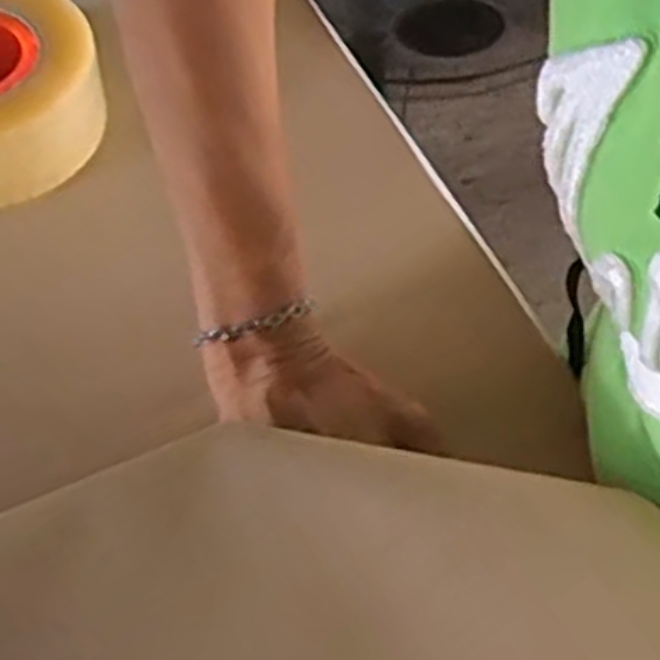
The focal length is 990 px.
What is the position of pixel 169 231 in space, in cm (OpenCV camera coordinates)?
(-9.4, -5.8, 58.8)

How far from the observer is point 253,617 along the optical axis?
34.7 centimetres

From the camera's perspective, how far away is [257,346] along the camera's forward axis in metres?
0.42

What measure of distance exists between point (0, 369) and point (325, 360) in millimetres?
220

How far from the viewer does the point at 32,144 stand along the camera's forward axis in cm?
50.8

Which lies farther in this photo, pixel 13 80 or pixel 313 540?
pixel 13 80

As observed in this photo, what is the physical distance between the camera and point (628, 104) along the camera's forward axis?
216mm

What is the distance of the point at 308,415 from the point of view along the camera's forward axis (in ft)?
1.37

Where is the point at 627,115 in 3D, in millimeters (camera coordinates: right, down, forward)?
(65, -47, 217)

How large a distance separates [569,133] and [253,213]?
0.19 metres

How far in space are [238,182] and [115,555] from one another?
15.3 centimetres

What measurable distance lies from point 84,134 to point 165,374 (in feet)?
0.49

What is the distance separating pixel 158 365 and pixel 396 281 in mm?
166

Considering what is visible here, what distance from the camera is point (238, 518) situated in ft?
1.20

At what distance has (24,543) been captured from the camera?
1.186ft

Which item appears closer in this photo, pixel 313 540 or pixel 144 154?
pixel 313 540

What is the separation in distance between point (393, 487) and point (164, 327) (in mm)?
271

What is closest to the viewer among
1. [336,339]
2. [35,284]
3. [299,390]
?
[299,390]

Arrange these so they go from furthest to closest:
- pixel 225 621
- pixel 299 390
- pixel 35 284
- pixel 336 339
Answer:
pixel 35 284 → pixel 336 339 → pixel 299 390 → pixel 225 621

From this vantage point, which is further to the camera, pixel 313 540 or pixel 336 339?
pixel 336 339

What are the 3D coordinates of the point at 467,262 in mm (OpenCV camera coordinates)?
(74, -36, 531)

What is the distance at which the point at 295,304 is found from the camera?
42.1 cm

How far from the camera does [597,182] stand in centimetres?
23.5
